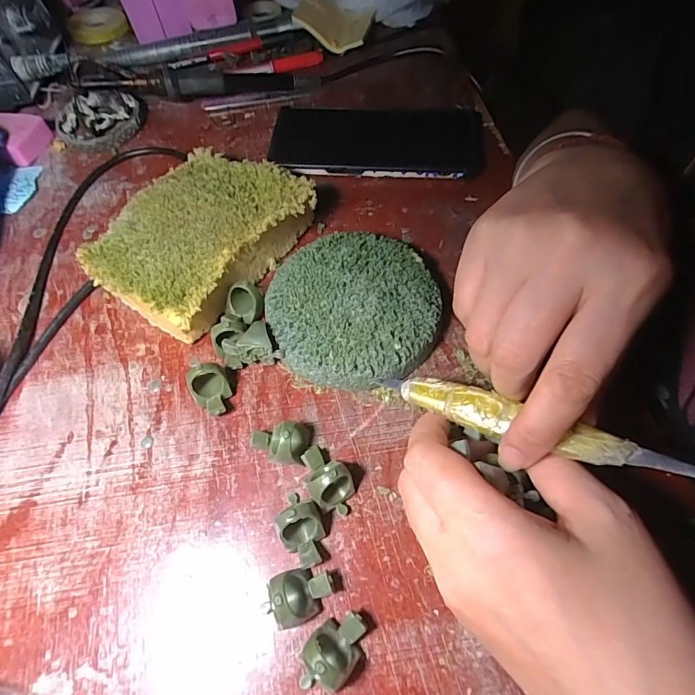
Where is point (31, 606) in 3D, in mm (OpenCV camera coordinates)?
(-148, 122, 202)

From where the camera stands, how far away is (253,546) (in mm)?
211

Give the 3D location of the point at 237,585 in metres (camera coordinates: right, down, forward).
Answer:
(-0.052, 0.113, 0.203)

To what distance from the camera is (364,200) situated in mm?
324

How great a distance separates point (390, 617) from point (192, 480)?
0.391 feet

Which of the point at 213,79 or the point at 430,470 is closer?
the point at 430,470

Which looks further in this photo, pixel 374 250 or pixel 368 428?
pixel 374 250

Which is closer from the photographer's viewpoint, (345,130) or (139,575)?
(139,575)

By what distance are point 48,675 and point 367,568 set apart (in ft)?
0.481

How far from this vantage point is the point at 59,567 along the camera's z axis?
20.9cm

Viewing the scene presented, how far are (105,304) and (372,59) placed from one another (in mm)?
334

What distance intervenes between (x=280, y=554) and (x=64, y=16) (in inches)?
22.63

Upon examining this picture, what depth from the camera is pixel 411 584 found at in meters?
0.200

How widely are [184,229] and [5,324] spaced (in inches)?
5.50

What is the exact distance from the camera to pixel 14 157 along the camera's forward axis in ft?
1.152

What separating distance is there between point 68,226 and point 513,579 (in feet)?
1.186

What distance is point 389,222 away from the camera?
0.314m

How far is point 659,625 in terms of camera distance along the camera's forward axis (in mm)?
130

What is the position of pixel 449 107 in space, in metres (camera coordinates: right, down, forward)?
(0.089, -0.210, 0.375)

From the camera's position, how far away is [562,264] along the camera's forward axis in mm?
155

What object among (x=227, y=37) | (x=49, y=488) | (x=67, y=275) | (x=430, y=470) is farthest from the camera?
(x=227, y=37)

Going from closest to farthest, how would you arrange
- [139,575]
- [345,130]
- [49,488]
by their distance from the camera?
1. [139,575]
2. [49,488]
3. [345,130]

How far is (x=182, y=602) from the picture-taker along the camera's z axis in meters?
0.201
